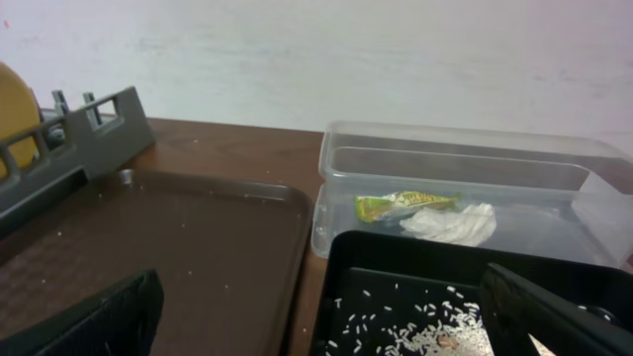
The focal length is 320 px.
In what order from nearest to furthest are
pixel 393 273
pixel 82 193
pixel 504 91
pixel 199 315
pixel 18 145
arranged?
pixel 199 315, pixel 393 273, pixel 18 145, pixel 82 193, pixel 504 91

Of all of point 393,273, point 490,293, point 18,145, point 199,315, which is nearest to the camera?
point 490,293

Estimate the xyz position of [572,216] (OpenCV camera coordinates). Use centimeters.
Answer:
(25.3, 3.9, 31.1)

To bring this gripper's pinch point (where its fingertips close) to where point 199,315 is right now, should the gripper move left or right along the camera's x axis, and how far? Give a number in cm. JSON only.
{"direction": "left", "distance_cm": 9.6}

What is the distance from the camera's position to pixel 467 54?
0.52 m

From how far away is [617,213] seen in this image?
0.970 ft

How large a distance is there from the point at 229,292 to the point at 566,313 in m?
0.27

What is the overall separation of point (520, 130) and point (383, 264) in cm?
42.7

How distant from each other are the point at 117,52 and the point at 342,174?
556 millimetres

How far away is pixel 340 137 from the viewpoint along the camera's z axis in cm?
38.3

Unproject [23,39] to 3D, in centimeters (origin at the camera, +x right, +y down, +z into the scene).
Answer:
(-56.0, -26.5, 61.4)

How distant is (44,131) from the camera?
36.8 centimetres

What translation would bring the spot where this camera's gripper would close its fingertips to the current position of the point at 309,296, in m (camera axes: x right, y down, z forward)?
(-0.004, 0.075, 0.200)

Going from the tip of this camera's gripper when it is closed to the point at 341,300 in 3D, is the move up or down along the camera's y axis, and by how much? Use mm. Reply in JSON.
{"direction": "down", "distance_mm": 77}

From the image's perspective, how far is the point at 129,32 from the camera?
22.79 inches

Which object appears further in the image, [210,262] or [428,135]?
[428,135]

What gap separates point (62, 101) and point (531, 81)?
75.4 centimetres

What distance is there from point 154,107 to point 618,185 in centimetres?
72.6

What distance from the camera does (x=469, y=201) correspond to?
12.03 inches

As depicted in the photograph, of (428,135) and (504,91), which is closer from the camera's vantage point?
(428,135)

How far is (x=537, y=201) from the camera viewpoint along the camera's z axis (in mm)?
292

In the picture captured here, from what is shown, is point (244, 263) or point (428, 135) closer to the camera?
point (244, 263)

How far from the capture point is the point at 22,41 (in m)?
0.62

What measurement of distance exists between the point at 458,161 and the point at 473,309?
0.561 ft

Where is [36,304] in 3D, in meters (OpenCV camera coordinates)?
(-0.238, 0.110, 0.273)

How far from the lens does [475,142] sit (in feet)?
1.22

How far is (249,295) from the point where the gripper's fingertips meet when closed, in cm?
21.6
